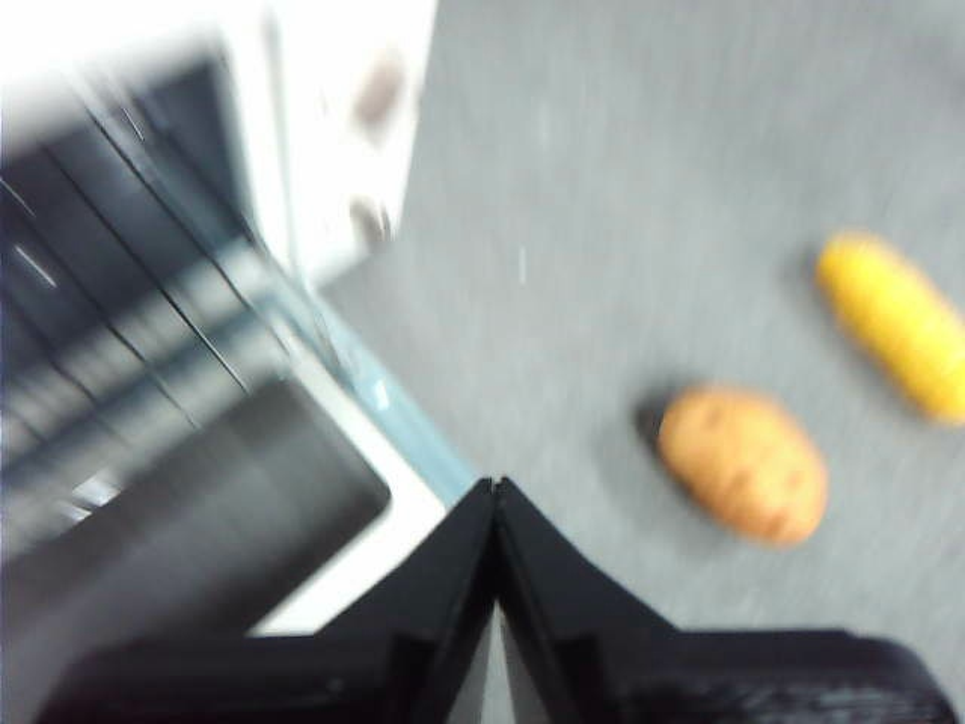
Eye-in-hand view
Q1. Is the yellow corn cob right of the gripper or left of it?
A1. right

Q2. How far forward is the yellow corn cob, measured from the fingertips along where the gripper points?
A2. 30.8 centimetres

